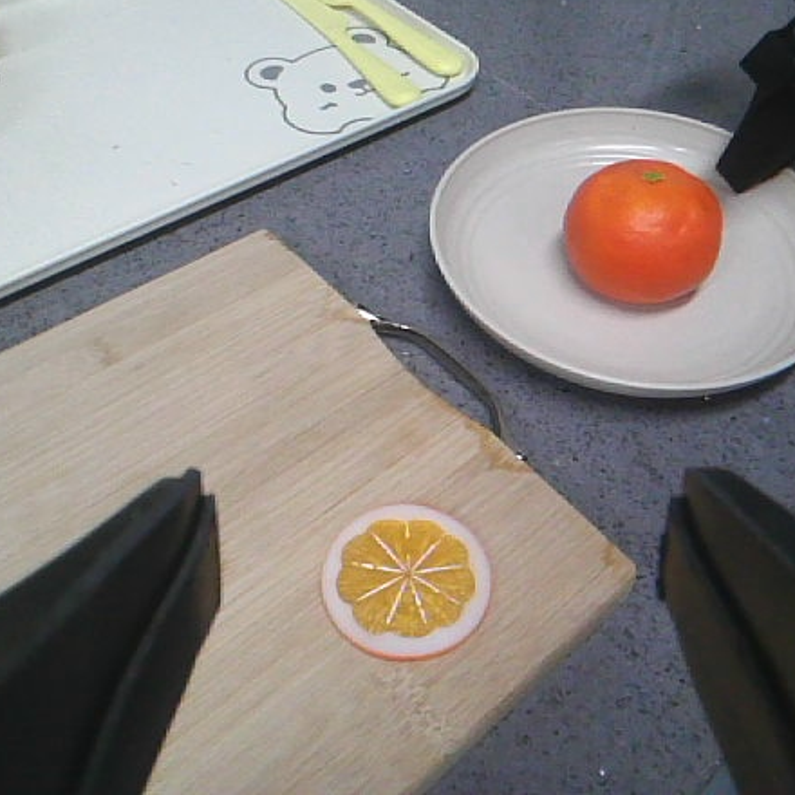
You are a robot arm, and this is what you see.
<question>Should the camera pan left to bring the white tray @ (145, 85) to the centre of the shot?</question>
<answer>Yes</answer>
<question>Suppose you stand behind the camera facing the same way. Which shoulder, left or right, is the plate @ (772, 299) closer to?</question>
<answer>Right</answer>
